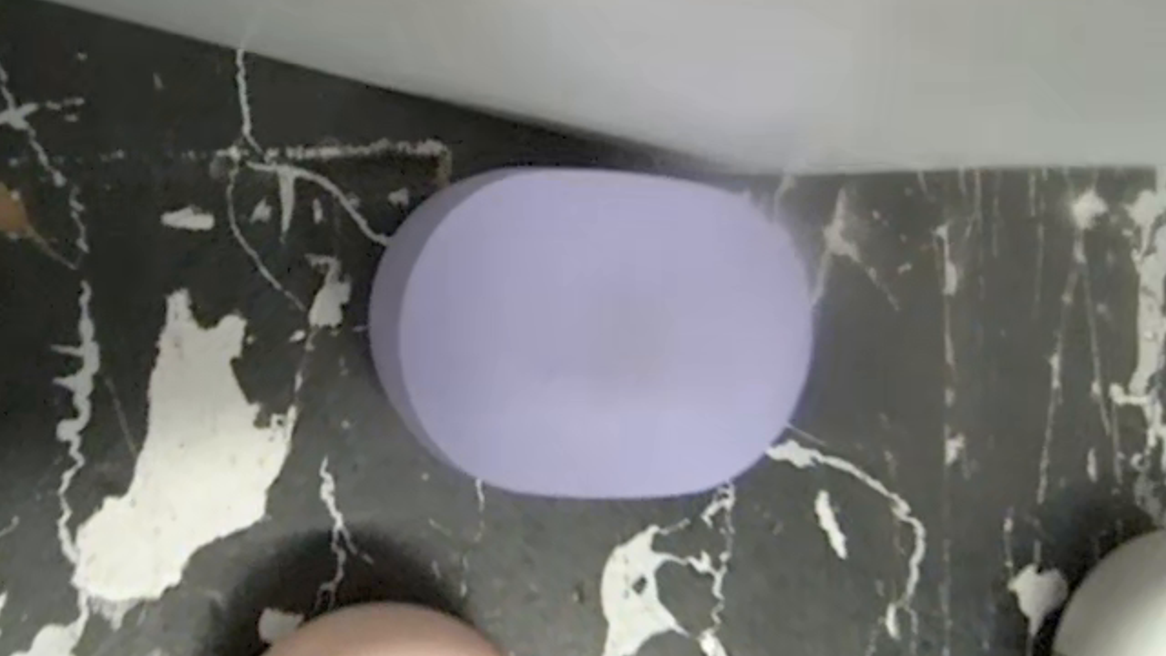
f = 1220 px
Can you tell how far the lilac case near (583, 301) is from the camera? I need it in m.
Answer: 0.157 meters.
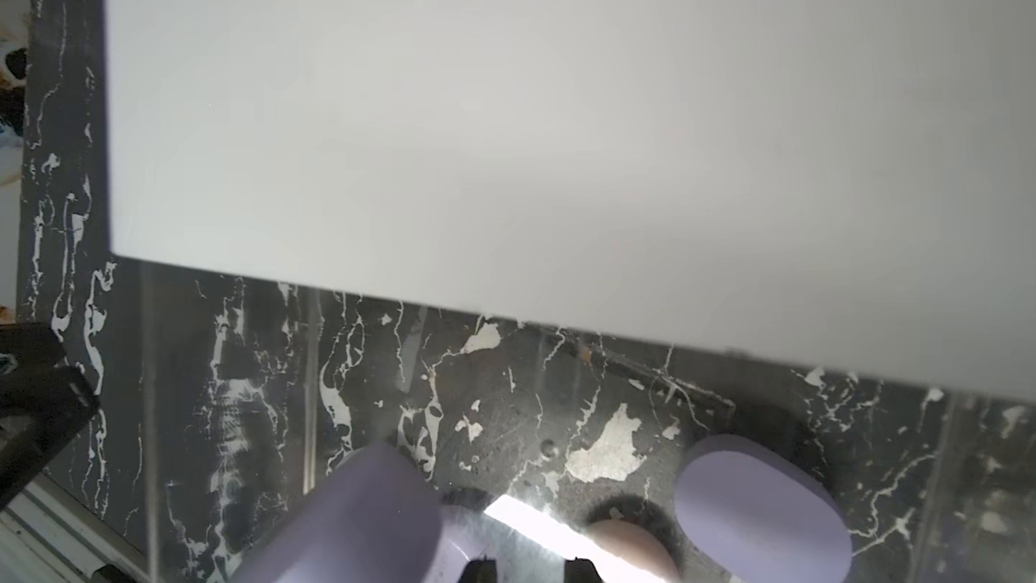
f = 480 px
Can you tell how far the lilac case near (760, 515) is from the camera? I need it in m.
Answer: 0.168 meters.
